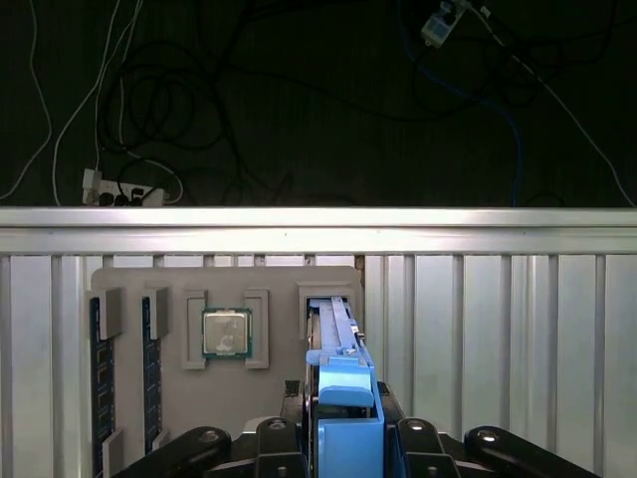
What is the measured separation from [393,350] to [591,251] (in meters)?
0.183

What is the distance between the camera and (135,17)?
44.37 inches

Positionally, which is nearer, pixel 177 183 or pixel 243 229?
pixel 243 229

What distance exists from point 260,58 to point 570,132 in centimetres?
95.0

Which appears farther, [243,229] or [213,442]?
[243,229]

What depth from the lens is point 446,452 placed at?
103 mm

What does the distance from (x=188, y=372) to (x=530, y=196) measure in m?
1.164

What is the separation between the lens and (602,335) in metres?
0.324

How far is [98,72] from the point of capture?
113.3cm

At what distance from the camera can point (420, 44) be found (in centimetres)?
114.6

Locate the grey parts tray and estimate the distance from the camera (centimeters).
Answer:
[230,408], 30.7 centimeters

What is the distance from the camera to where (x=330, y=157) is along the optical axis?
114.5cm

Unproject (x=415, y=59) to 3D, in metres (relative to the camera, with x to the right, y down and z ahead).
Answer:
(0.284, -0.542, 1.146)

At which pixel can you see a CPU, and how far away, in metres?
(226,332), 0.293 metres

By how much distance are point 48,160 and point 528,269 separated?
129.0cm

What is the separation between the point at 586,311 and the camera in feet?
1.060

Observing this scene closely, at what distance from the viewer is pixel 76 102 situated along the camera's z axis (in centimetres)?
113.6

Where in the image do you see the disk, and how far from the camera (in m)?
(335, 323), 0.203 m

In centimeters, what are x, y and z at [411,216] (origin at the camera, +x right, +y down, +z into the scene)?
(7.5, -2.2, 31.6)

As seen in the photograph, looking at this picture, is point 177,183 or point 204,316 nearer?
point 204,316
